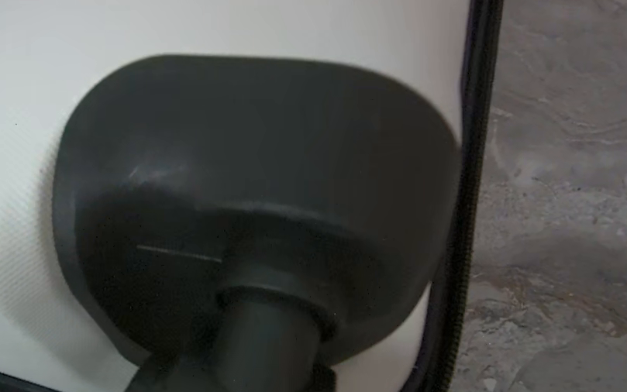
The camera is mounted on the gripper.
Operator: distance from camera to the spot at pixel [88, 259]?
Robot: 4.1 in
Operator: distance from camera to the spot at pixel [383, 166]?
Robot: 4.0 in
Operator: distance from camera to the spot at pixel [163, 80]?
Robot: 4.1 in
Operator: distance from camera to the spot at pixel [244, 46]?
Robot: 4.3 in
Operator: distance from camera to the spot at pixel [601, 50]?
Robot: 14.8 in
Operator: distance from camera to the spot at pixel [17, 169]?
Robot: 3.8 in
